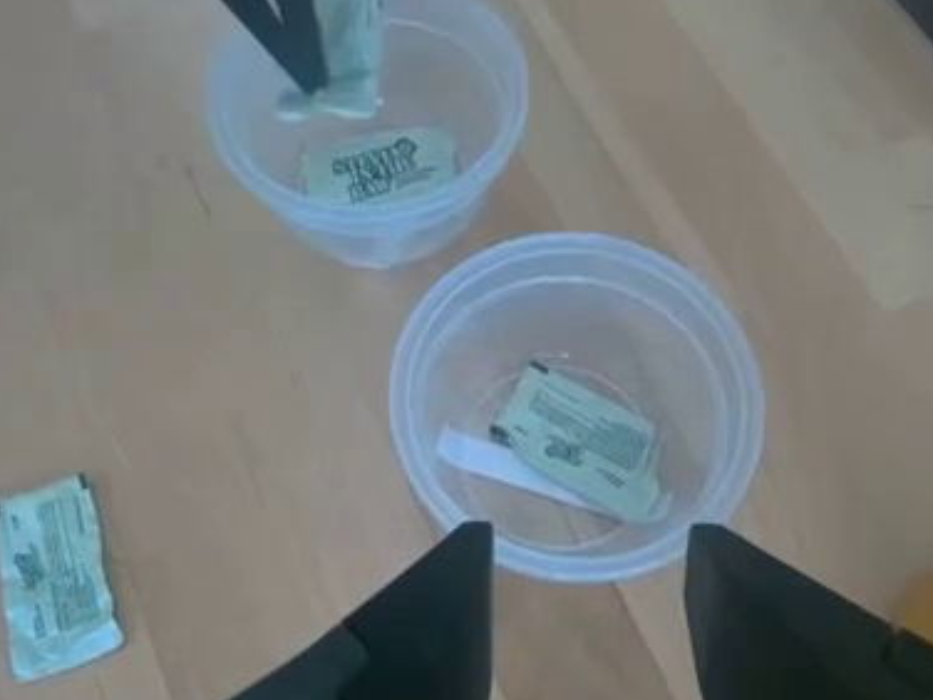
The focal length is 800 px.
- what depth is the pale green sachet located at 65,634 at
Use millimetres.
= 244
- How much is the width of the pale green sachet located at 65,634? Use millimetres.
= 32
